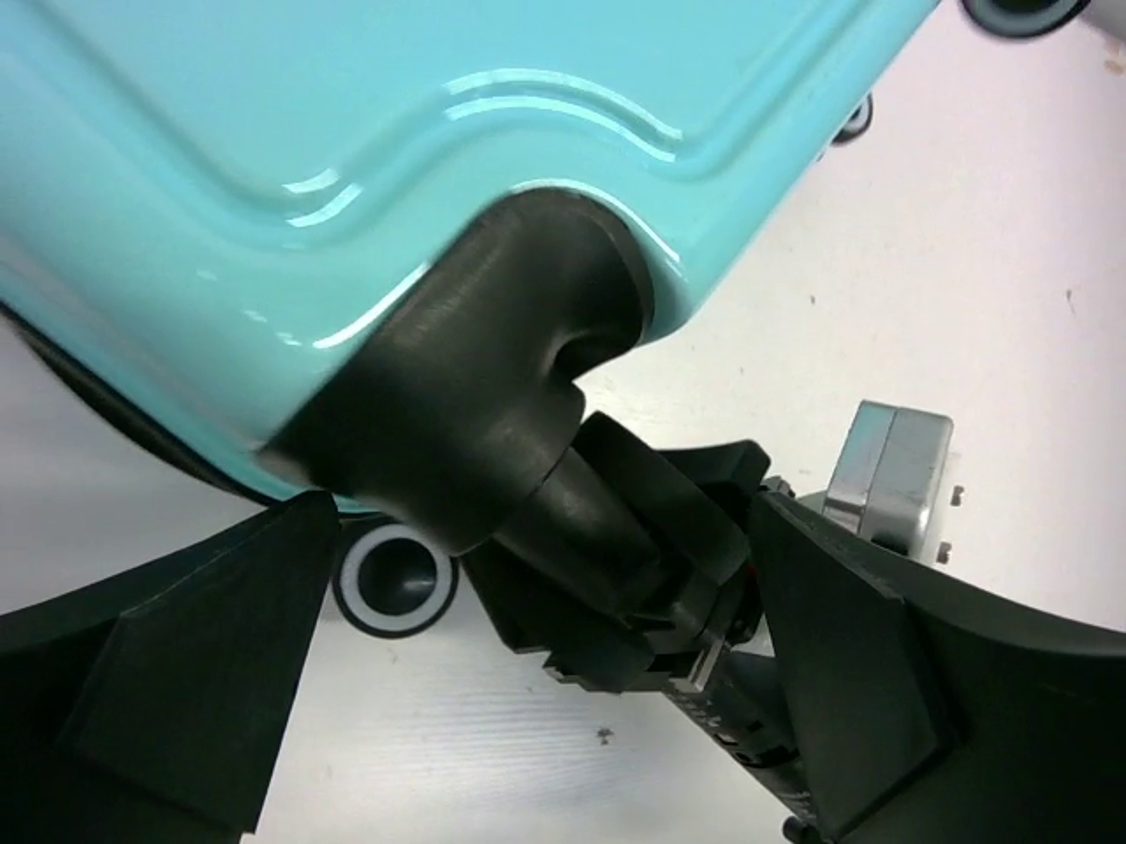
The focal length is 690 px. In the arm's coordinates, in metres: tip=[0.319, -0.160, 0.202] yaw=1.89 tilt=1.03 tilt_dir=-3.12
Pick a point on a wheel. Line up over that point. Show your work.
Wheel: pixel (393, 579)
Where the gripper would land: (371, 493)
Gap right in the picture ≈ 0.004 m
Gap up in the picture ≈ -0.036 m
Picture right, in the arm's axes = (cos(yaw), sin(yaw)) = (cos(1.89), sin(1.89)) = (-0.314, 0.949)
Picture up, in the arm's axes = (-sin(yaw), cos(yaw)) = (-0.949, -0.314)
Move = gap right × picture right + gap up × picture up = 0.004 × (-0.314, 0.949) + (-0.036) × (-0.949, -0.314) = (0.033, 0.015) m
New position = tip + move = (0.319, -0.160) + (0.033, 0.015) = (0.352, -0.145) m
Distance to move = √(0.033² + 0.015²) = 0.036 m
Lined up before the move (within 0.02 m)? 0.036 ≥ 0.02, so no
